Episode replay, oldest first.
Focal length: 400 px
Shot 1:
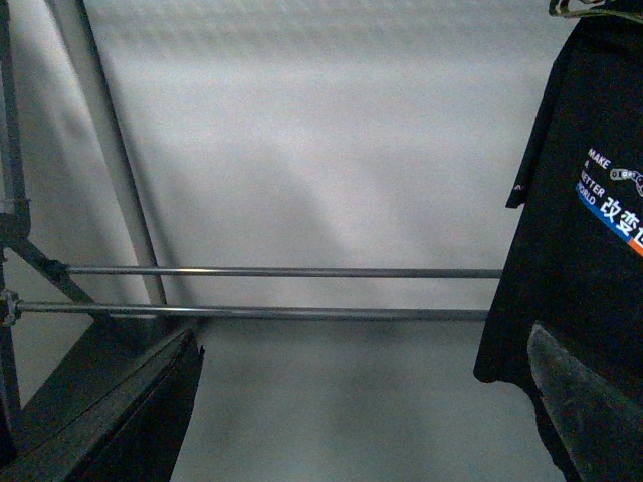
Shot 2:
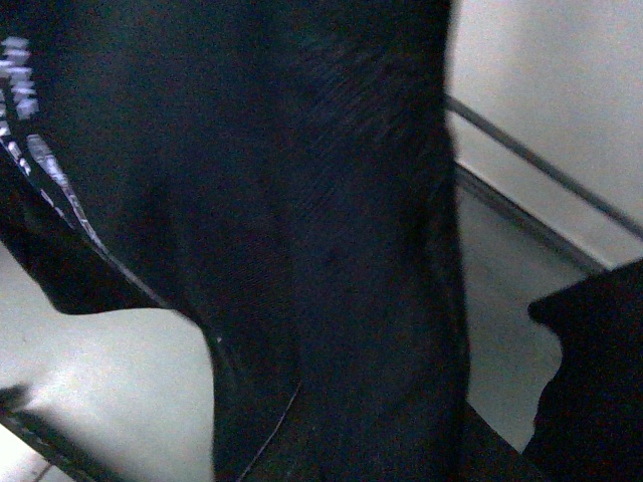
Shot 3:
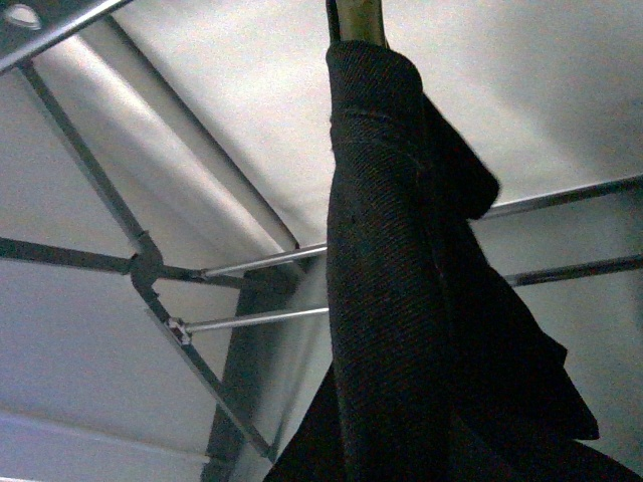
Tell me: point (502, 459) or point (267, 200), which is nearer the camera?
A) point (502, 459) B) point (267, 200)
A)

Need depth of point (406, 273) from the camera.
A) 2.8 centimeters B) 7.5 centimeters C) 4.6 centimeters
B)

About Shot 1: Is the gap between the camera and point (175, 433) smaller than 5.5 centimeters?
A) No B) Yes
A)

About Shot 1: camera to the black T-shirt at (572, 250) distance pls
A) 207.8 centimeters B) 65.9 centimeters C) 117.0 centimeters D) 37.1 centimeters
B)

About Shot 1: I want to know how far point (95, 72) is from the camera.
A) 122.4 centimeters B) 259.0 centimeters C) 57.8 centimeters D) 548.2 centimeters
A)

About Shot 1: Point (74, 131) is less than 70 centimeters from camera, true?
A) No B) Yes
A)

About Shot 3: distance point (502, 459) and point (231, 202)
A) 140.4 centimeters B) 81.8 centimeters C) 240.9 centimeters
A)

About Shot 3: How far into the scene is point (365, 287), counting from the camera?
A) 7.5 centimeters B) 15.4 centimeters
A)

